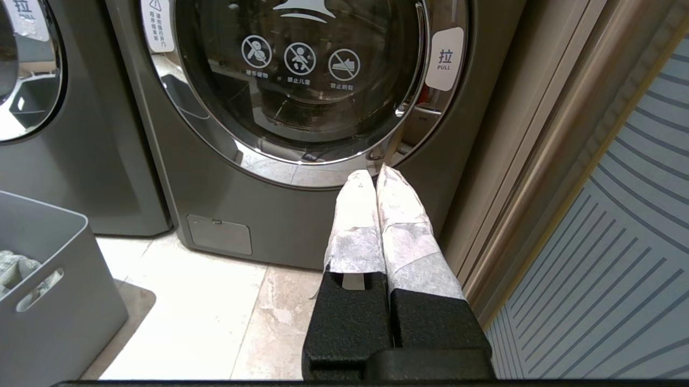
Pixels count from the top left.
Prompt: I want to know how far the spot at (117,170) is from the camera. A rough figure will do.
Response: I'd estimate 81 cm.

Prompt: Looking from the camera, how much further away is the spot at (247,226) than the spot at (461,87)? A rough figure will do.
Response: Something like 23 cm.

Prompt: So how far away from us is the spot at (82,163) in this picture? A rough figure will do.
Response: Looks like 80 cm.

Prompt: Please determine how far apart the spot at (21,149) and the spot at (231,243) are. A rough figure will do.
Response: Close to 50 cm.

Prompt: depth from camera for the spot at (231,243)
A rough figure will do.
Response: About 89 cm from the camera.

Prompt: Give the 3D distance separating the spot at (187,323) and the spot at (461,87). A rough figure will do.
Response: It's about 76 cm.

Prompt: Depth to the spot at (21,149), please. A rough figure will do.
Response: Close to 77 cm.

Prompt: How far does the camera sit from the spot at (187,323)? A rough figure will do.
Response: Approximately 78 cm.

